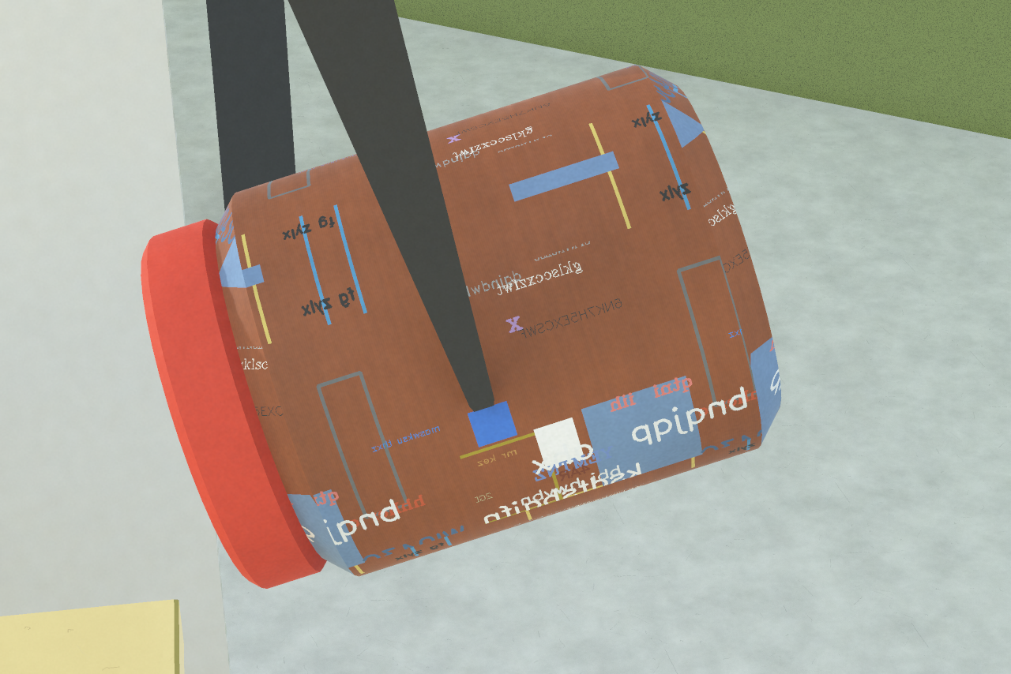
The jar at x=564, y=321 lies at roughly 0.34 metres from the camera.
The estimated depth of the point at x=903, y=56 from the camera is 3.49 metres.
Of the point at x=776, y=335 and the point at x=140, y=242, the camera is farther from the point at x=776, y=335.
Judging by eye, the point at x=346, y=613 is 2.27 metres from the camera.
The camera is separated from the point at x=967, y=282 by 2.98 metres.
